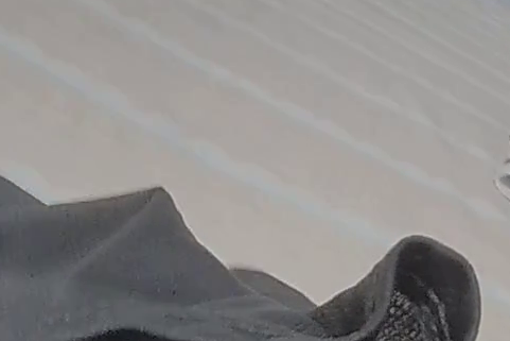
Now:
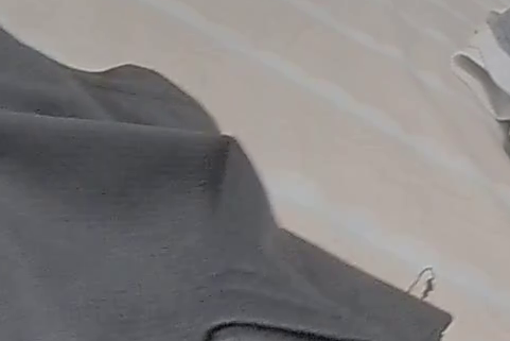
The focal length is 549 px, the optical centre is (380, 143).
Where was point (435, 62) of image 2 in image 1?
[482, 184]
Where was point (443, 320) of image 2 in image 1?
out of view
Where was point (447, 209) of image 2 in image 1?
out of view
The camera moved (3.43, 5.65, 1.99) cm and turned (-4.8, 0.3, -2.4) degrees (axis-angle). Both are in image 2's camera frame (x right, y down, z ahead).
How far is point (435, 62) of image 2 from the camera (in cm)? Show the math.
Same point in image 1: (482, 184)
Lens distortion: small
Without the rotation = (482, 184) rotated by (4.8, -0.3, 2.4) degrees = (478, 142)
Parallax in y = 142 − 62 = 80 px
Pixels from centre = 142 − 143 = -1 px
Depth = (focal length × move down − pixels from centre × move ahead) ÷ parallax = (549 × 5.65 − (-1) × 1.99) ÷ 80 = (3101.85 − (-1.99)) ÷ 80 = 3103.84 ÷ 80 = 38.8 cm
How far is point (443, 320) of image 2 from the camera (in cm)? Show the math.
Same point in image 1: out of view, so can't triangulate
Depth ≈ 19.2 cm
